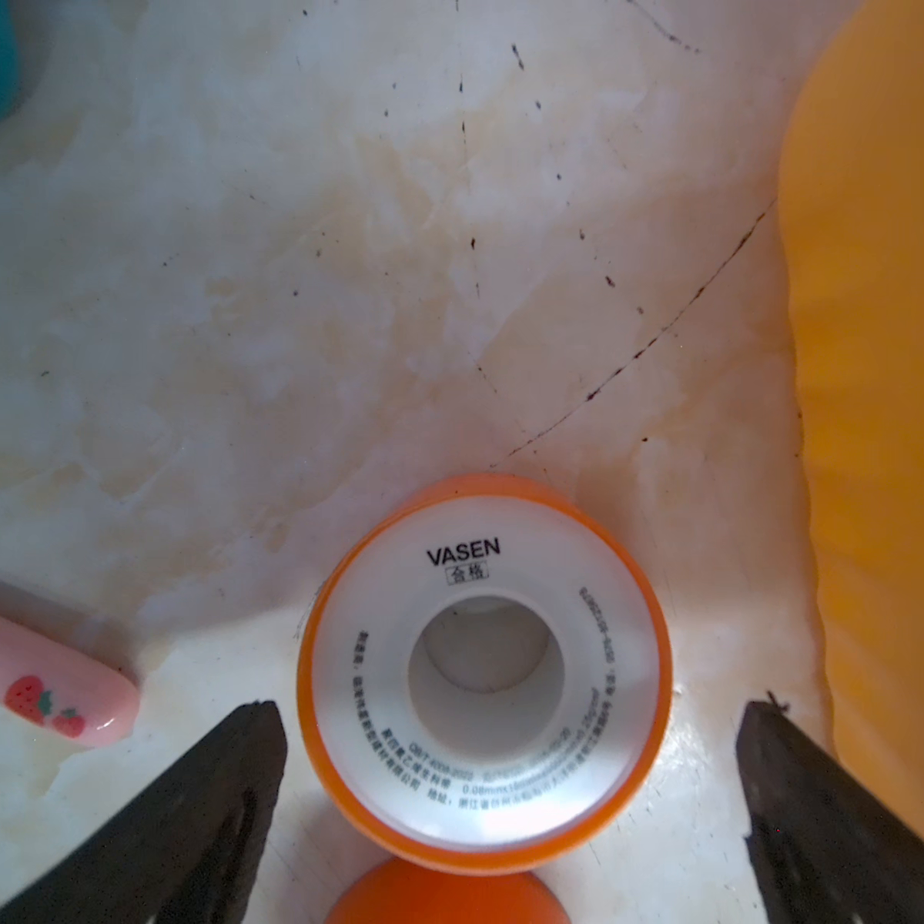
Does the sealing tape measure less than 10 cm from side to side? Return a boolean.
=> true
Please report the distance between the lens and the sealing tape.
=> approx. 9.4 cm
